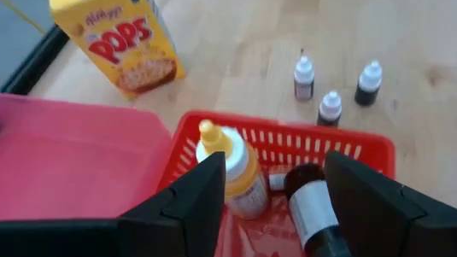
From the wrist cam's point of view, where is the yellow-capped bottle located at (247, 193) relative to the gripper's aim, horizontally and vertically in m?

left by 0.011 and down by 0.049

How far is the red slotted plastic basket located at (260, 240) from me, looking through this camera in m?

0.206

From fingertips to the small white-capped bottle located at (370, 79), what's the distance in m?

0.154

What is the forward (approach-axis) distance from the jaw tips to the yellow box located at (104, 11) in m?

0.144

Say the move that gets the fingers lined up with the red slotted plastic basket located at (260, 240). Answer in m.

left by 0.002 and down by 0.105

Identify whether the yellow box located at (104, 11) is left or right of the gripper in the image.

left

How far ahead, along the approach direction, is the yellow-capped bottle located at (247, 193) from the gripper fingers in m?

0.045

